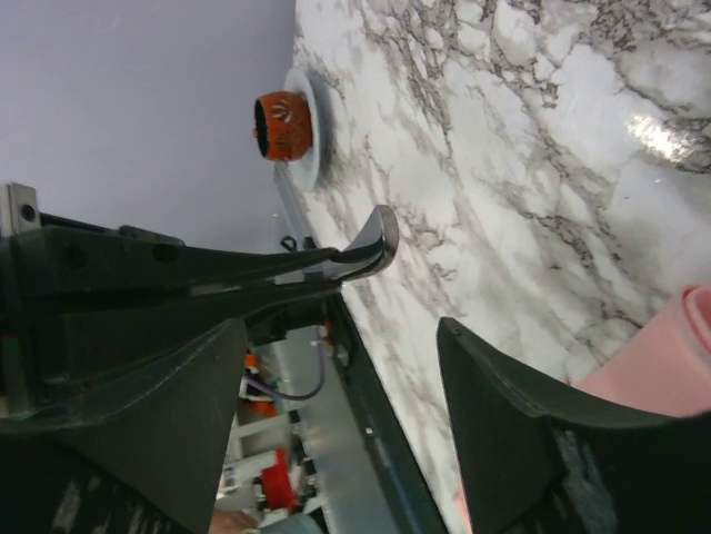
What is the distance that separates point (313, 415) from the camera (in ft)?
2.78

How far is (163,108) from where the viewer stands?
62.7 cm

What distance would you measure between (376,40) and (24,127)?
510mm

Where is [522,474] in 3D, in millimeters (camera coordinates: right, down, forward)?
(27, 34, 72)

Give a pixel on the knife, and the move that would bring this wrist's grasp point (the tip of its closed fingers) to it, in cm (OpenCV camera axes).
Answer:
(361, 254), offset (0.7, -2.5, 1.0)

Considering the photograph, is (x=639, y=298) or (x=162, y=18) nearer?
(x=639, y=298)

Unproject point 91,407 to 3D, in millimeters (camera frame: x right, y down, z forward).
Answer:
(-47, 24, 76)

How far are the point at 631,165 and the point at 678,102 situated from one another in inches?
1.08

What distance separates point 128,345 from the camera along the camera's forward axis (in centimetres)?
14.6

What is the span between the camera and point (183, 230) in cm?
80.8

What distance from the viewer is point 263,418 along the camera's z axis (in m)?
2.29

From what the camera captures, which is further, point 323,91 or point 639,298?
point 323,91

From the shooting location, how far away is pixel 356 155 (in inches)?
17.34

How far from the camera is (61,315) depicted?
0.14m

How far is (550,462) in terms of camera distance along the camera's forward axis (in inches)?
2.39

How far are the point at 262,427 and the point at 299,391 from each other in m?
1.37

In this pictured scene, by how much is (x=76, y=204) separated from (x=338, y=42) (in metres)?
0.52

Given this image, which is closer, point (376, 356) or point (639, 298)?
point (639, 298)

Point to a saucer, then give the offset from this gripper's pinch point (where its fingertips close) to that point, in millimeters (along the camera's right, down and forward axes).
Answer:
[317,125], offset (-39, -178, 329)
